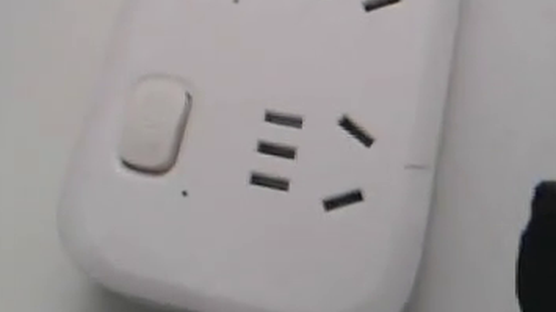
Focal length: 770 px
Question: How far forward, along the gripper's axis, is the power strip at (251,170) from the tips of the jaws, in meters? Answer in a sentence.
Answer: The approach depth from the fingertips to the power strip at (251,170) is about 0.03 meters.

